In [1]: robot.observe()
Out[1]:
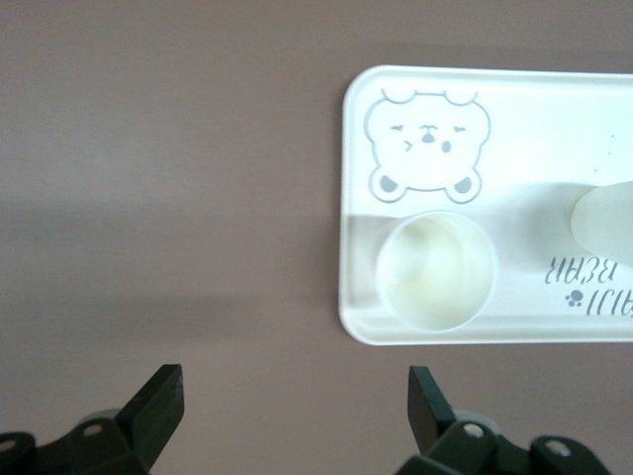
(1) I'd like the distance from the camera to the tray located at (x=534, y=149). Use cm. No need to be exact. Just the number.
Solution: 31
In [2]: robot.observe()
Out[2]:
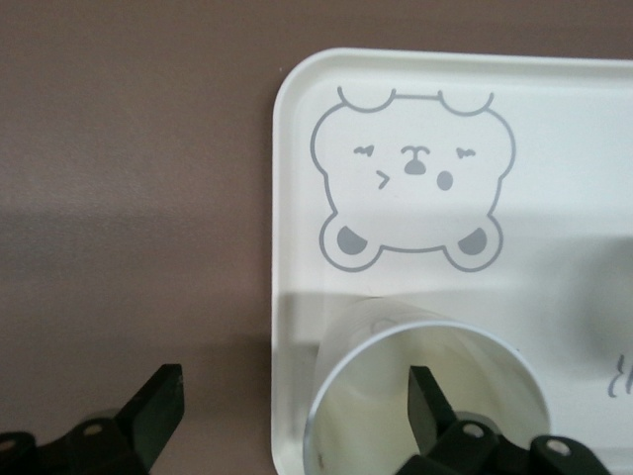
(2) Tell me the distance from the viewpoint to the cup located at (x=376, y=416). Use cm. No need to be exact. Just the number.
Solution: 19
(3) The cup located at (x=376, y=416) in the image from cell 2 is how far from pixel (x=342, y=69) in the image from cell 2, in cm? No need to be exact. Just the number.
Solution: 17
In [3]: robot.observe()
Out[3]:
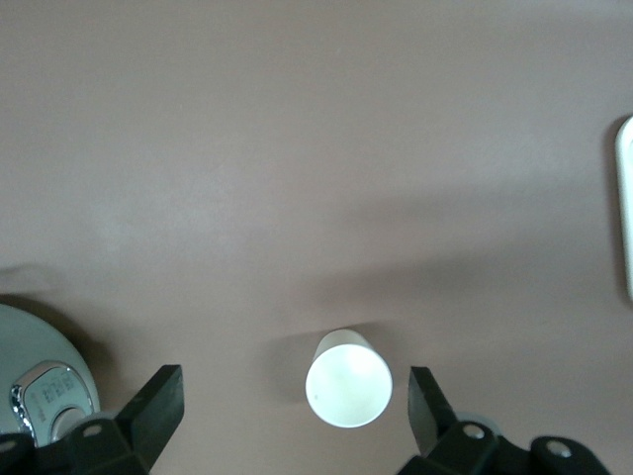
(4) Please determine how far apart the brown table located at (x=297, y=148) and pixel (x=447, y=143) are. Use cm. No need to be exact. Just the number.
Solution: 16
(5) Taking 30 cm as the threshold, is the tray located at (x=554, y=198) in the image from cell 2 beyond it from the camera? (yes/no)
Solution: no
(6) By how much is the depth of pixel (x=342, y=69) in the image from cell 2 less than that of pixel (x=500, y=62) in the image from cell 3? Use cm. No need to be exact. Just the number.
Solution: 22
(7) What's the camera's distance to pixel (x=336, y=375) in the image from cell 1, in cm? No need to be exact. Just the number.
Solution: 33
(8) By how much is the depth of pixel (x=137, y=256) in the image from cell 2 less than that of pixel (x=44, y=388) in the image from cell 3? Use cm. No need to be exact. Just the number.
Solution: 14
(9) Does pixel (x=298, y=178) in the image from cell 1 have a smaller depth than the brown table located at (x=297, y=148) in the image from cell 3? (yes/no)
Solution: yes
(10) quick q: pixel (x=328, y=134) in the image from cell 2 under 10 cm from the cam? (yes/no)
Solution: no
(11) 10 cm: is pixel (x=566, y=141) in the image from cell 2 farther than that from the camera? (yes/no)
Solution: yes
